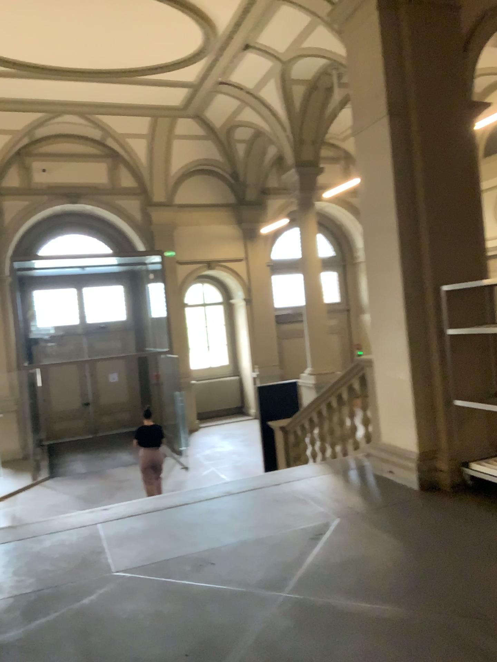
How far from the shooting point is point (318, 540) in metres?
3.72

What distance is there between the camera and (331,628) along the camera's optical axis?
2.68 m

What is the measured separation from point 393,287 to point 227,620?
3069 mm

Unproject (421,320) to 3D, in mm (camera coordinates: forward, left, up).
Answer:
(4656, -1435, 70)

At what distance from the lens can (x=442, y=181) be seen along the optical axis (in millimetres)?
4598

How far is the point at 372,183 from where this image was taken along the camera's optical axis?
4.80 metres

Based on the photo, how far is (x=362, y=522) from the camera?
3963 millimetres

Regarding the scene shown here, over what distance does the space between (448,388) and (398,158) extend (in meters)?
1.97

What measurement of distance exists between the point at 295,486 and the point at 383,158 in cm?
293

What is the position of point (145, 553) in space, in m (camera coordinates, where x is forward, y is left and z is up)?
(3.74, 0.70, -1.50)

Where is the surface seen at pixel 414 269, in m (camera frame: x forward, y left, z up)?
(4.64, -1.37, 0.50)

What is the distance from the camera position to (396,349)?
5.00 m

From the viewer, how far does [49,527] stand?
443 cm

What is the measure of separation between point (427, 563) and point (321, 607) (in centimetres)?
77

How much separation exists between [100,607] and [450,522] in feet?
7.65

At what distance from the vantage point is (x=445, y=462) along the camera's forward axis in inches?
184

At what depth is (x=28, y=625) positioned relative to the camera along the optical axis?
2.95m
